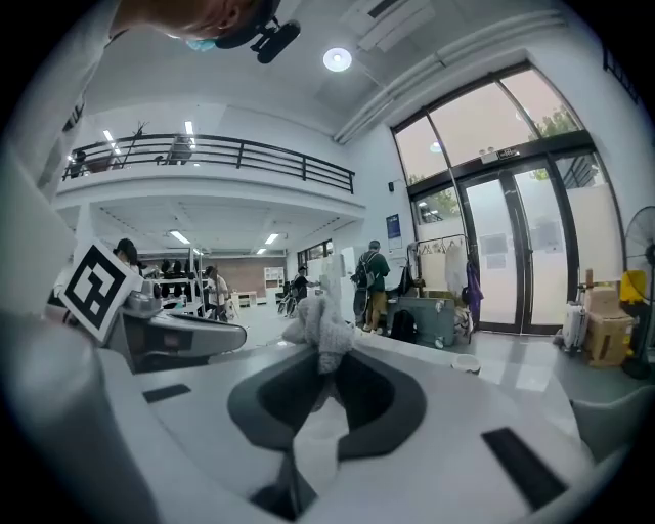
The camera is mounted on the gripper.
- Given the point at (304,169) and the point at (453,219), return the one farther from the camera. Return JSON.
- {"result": "point at (304,169)"}
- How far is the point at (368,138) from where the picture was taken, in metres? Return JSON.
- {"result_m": 3.16}
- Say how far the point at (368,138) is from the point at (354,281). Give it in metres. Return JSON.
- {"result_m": 3.58}
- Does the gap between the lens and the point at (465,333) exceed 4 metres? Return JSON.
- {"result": false}
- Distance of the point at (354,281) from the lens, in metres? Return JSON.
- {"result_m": 2.52}
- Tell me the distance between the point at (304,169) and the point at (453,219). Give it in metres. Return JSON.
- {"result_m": 3.01}
